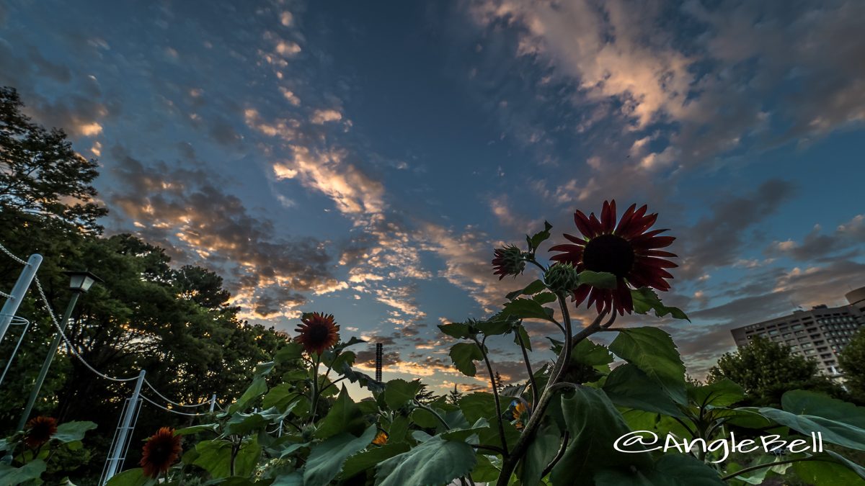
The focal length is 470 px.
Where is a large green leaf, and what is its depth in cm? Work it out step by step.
Pixel: (592, 438)
Edge pixels: (588, 482), (592, 388)
Size in pixels = sqrt((592 - 588)**2 + (482 - 388)**2) = 94 px
Physical size ~ 11.0 cm
Distance from the camera = focal length * physical size / size in pixels = 470 * 11.0 / 94 = 55.0 cm
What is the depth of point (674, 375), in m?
0.699
